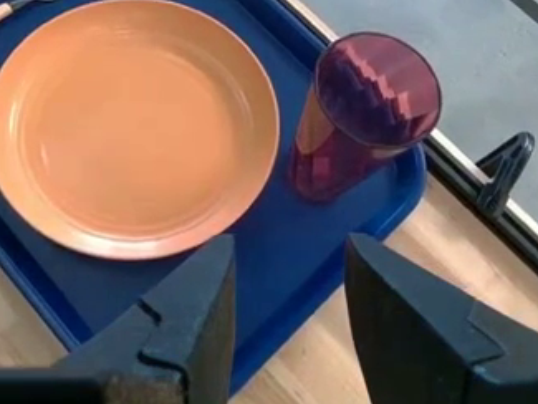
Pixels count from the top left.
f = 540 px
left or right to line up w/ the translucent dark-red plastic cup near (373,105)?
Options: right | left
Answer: right
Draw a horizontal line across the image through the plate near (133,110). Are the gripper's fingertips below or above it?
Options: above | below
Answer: below
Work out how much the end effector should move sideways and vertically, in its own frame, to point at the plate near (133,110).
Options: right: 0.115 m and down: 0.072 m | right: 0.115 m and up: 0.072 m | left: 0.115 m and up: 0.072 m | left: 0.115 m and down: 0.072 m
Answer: left: 0.115 m and down: 0.072 m
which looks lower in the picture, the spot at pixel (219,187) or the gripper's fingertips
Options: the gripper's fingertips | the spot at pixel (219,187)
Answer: the gripper's fingertips
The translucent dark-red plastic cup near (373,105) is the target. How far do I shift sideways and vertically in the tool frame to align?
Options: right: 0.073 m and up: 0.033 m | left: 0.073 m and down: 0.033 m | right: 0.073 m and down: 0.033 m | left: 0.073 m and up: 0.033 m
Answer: right: 0.073 m and down: 0.033 m
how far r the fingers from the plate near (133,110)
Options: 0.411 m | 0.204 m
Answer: 0.411 m
